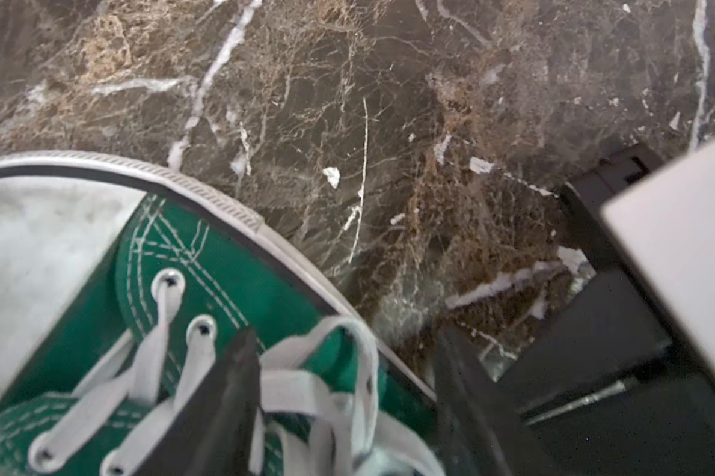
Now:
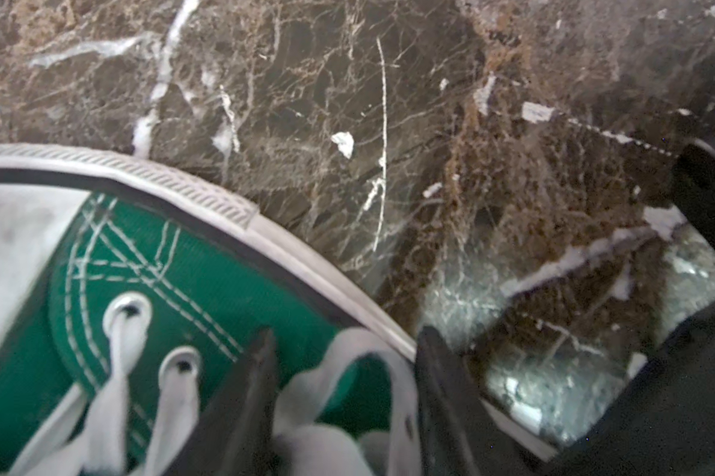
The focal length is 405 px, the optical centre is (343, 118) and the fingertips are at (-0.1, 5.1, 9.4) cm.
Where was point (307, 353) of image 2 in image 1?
[298, 328]
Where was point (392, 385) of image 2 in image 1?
[359, 351]
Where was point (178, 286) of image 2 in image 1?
[206, 268]
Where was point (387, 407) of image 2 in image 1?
[353, 371]
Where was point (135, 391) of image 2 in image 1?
[171, 341]
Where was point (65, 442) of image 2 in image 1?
[115, 374]
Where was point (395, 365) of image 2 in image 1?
[363, 337]
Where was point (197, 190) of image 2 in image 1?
[221, 200]
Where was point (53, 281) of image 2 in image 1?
[120, 252]
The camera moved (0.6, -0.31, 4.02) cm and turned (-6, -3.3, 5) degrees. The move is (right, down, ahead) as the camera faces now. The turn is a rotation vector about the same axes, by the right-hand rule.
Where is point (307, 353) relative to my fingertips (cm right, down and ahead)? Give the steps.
Same point in image 1: (298, 328)
Lens distortion: small
Corrected for the turn = (298, 328) rotated by (6, 3.3, -5) degrees = (339, 278)
Disparity in y = 278 - 353 = -75 px
Pixels from centre = 278 - 118 = 160 px
Depth = (focal length × move down - pixels from centre × move ahead) / disparity = (405 × (-0.31) - 160 × 4.02) / (-75) = (-125.55 - 643.2) / (-75) = -768.75 / (-75) = 10.2 cm
Right of the camera ≈ -0.9 cm
Down from the camera ≈ 5.5 cm
Offset = (right, down, depth) - fingertips = (-0.9, 5.5, 10.2) - (-0.1, 5.1, 9.4) = (-0.8, 0.4, 0.8) cm
Would the fingertips close on that exact spot? maybe
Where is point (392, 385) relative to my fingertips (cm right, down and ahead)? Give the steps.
Same point in image 1: (359, 351)
Lens distortion: small
Corrected for the turn = (359, 351) rotated by (6, 3.3, -5) degrees = (399, 296)
Disparity in y = 296 - 385 = -89 px
Pixels from centre = 296 - 118 = 178 px
Depth = (focal length × move down - pixels from centre × move ahead) / disparity = (405 × (-0.31) - 178 × 4.02) / (-89) = (-125.55 - 715.56) / (-89) = -841.11 / (-89) = 9.5 cm
Right of the camera ≈ 1.1 cm
Down from the camera ≈ 5.9 cm
Offset = (right, down, depth) - fingertips = (1.1, 5.9, 9.5) - (-0.1, 5.1, 9.4) = (1.2, 0.8, 0.1) cm
Would the fingertips close on that exact spot? yes
